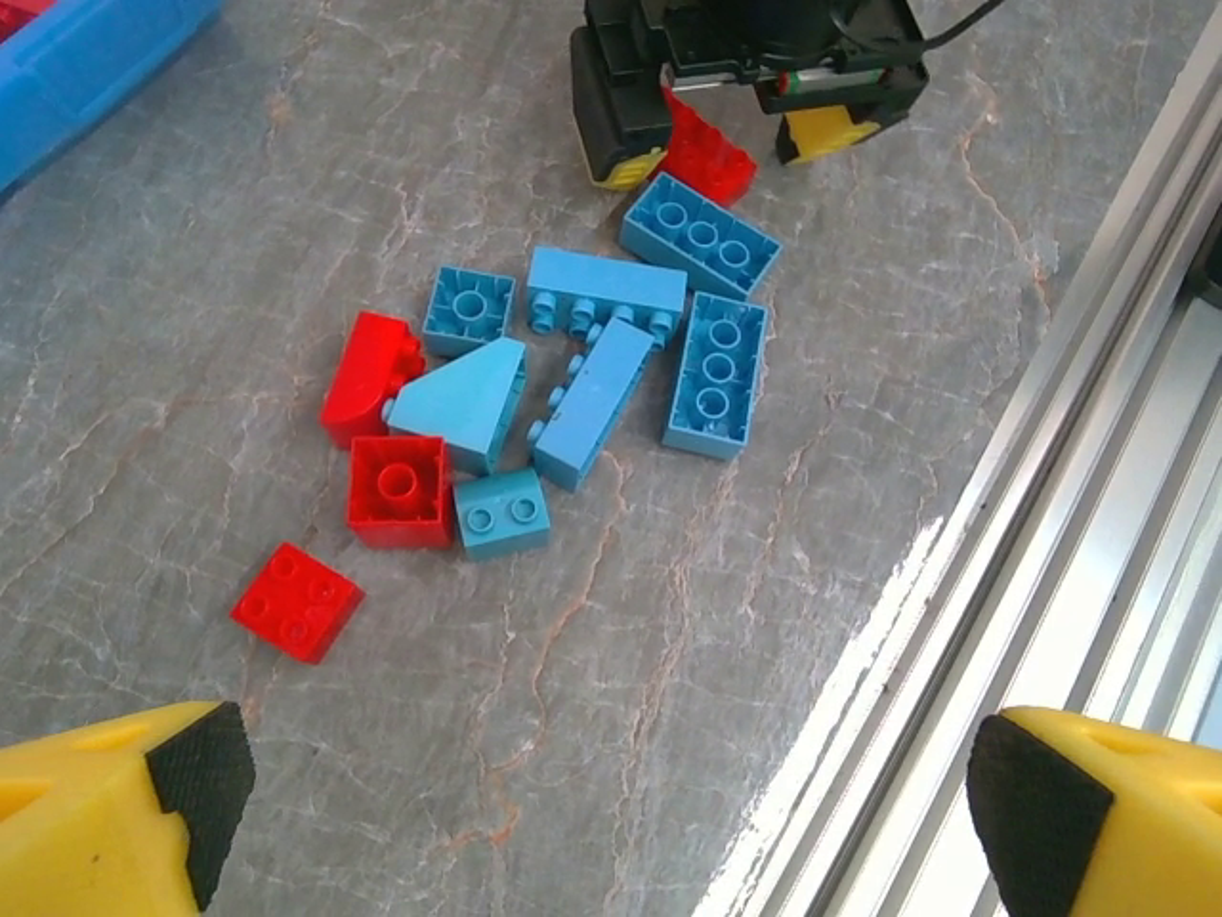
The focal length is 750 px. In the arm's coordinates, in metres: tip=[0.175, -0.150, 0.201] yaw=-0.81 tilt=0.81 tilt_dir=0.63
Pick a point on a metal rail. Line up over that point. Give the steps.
Metal rail: pixel (1089, 478)
Spot straight below the gripper: (548, 735)
Gap right in the picture ≈ 0.239 m
Gap up in the picture ≈ 0.105 m
Picture right, in the arm's axes = (cos(yaw), sin(yaw)) = (cos(-0.81), sin(-0.81)) = (0.689, -0.724)
Picture up, in the arm's axes = (-sin(yaw), cos(yaw)) = (0.724, 0.689)
Move = gap right × picture right + gap up × picture up = 0.239 × (0.689, -0.724) + 0.105 × (0.724, 0.689) = (0.241, -0.101) m
Target = tip + move = (0.175, -0.150) + (0.241, -0.101) = (0.416, -0.251) m
Distance to move = √(0.241² + (-0.101)²) = 0.261 m
Lined up before moving (within 0.02 m)? 0.261 ≥ 0.02, so no
